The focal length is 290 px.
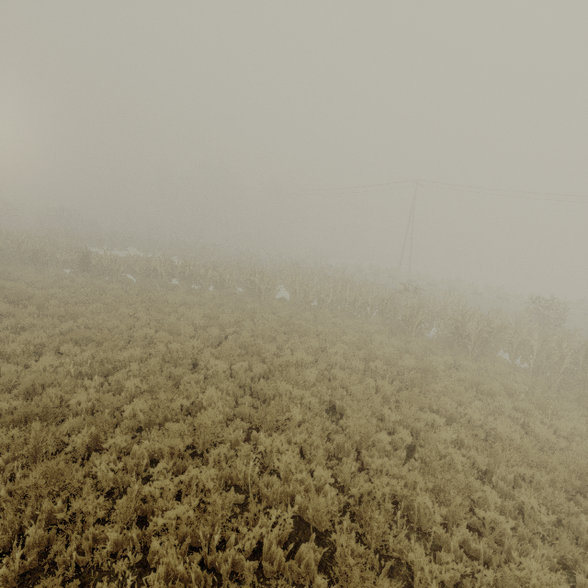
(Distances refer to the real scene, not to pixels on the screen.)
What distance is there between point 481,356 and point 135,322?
14.3 m

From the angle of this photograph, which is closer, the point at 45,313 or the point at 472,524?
the point at 472,524

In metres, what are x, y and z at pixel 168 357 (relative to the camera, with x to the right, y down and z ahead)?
(-3.76, 1.92, 8.82)

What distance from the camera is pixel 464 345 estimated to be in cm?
1276

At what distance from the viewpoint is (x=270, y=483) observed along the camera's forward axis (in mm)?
5066

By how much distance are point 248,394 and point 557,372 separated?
36.0 feet

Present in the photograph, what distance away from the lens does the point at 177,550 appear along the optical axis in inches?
148

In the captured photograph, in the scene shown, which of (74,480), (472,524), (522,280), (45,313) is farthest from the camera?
(522,280)

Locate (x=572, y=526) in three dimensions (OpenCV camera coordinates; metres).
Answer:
(4.72, 3.95, 4.98)

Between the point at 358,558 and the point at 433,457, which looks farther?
the point at 433,457

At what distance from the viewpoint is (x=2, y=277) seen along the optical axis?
14.9m

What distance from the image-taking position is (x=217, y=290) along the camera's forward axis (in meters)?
17.2

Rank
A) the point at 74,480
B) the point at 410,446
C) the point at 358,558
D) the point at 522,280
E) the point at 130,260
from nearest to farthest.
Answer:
the point at 358,558, the point at 74,480, the point at 410,446, the point at 130,260, the point at 522,280

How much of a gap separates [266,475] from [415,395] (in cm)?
494

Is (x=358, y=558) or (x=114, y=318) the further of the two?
(x=114, y=318)

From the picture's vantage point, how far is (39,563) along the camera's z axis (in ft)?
12.2

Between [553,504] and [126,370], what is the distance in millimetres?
9629

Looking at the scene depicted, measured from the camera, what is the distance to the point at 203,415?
19.2 ft

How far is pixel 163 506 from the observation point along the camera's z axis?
4375 mm

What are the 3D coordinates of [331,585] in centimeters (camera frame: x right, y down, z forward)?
(49, 387, 390)

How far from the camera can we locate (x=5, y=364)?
7141 mm
